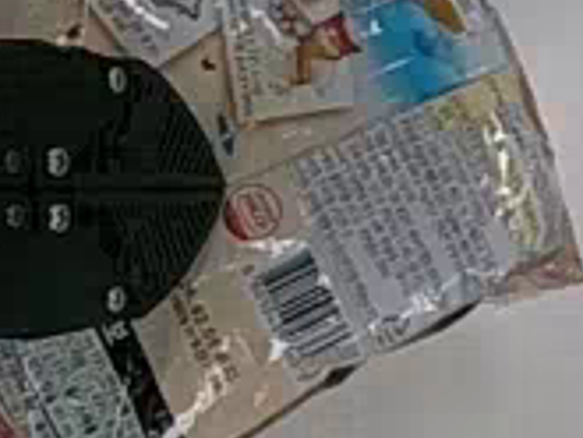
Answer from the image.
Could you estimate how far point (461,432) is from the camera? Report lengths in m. 0.306
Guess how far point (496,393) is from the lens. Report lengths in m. 0.316
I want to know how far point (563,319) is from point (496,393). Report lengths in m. 0.051
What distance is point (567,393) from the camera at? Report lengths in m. 0.333
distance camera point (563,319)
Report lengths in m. 0.337
